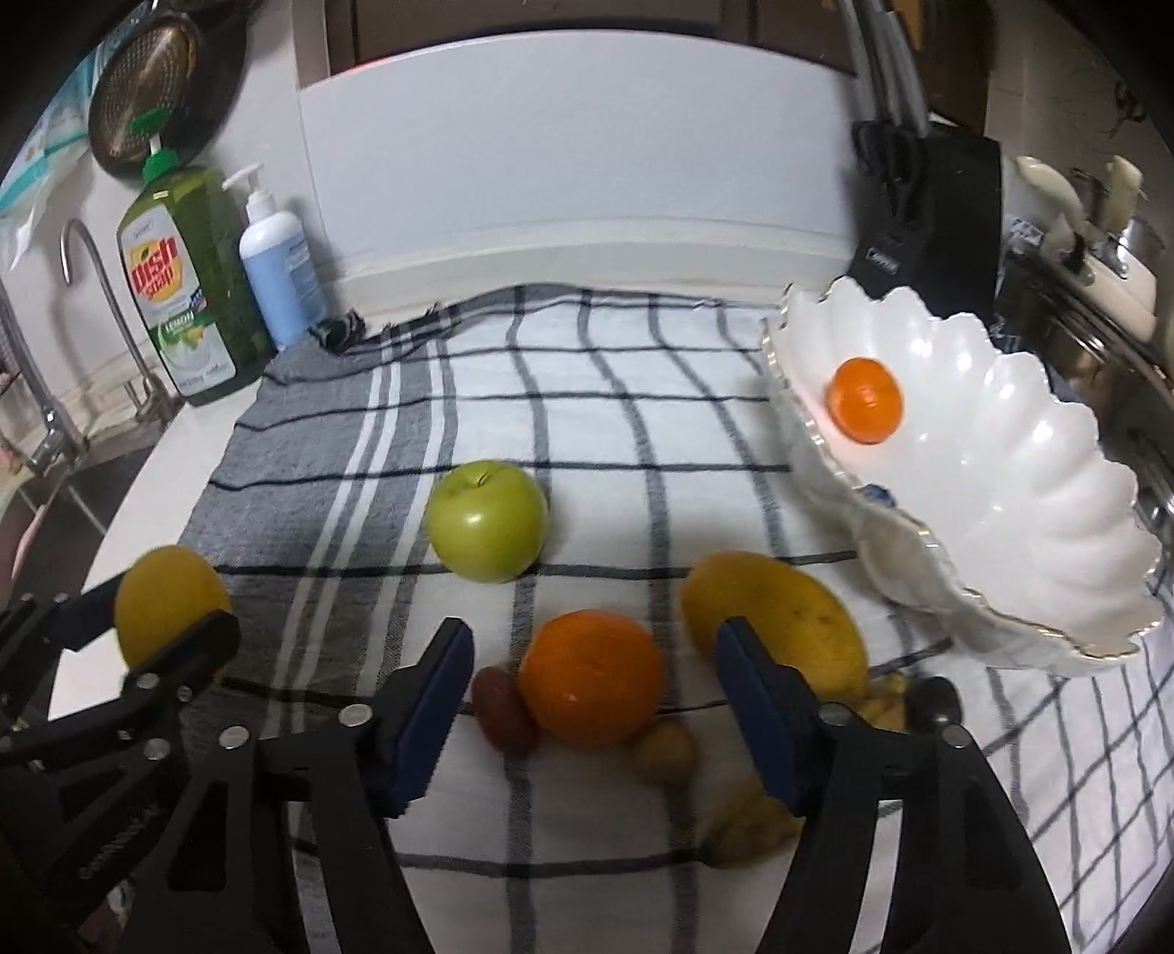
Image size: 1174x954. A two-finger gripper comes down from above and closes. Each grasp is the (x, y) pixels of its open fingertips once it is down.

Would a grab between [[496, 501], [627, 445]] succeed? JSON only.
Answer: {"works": false, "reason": "finger_hits_object"}

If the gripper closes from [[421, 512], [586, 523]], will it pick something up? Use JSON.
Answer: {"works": true}

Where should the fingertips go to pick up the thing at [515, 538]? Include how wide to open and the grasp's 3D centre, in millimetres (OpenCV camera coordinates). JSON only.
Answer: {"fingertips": [[415, 567], [571, 515]], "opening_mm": 70, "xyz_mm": [-42, 15, 185]}

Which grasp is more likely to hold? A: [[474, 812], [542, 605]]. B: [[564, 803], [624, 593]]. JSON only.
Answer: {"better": "B", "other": "slips"}

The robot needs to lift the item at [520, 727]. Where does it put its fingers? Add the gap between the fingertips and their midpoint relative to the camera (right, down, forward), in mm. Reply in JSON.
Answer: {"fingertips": [[567, 779], [605, 608]], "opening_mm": 65, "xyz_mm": [-2, 64, 147]}

